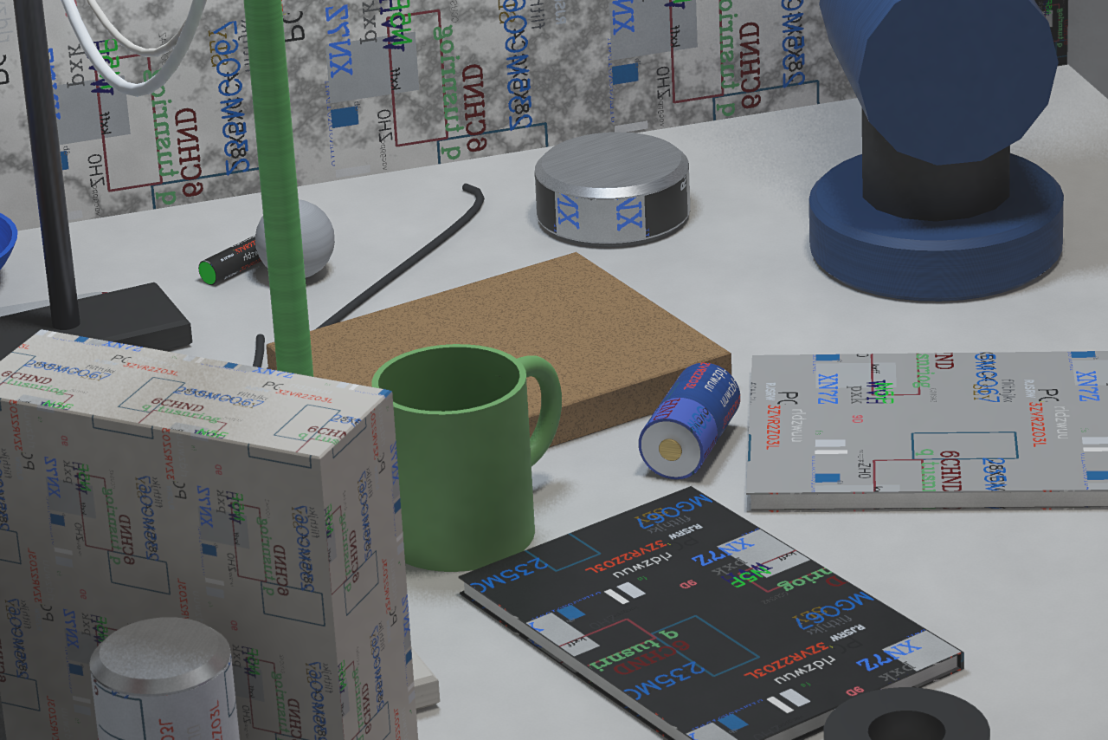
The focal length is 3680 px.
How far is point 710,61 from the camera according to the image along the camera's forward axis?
228.5 cm

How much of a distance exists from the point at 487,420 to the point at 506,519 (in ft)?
0.18

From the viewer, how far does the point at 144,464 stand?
141.5 centimetres

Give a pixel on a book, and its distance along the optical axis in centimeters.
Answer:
(706, 622), 162.5 centimeters

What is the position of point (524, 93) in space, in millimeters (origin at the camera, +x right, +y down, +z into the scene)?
(-18, -170, 2258)

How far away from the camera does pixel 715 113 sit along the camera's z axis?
7.548 feet

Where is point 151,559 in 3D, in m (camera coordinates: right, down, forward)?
(-0.157, 0.074, 1.435)

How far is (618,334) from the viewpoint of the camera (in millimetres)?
1860

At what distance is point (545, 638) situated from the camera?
1.62 meters

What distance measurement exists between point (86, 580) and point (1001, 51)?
0.64m

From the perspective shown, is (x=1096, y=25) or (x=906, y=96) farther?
(x=1096, y=25)

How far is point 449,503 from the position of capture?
66.09 inches

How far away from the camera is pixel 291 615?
1.42 m

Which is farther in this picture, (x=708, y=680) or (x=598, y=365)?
(x=598, y=365)

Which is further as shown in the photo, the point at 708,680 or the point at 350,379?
the point at 350,379

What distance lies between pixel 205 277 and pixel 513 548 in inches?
13.95

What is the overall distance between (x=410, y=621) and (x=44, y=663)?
22.2cm

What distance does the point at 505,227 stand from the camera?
6.672 feet

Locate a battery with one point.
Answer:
(689, 421)
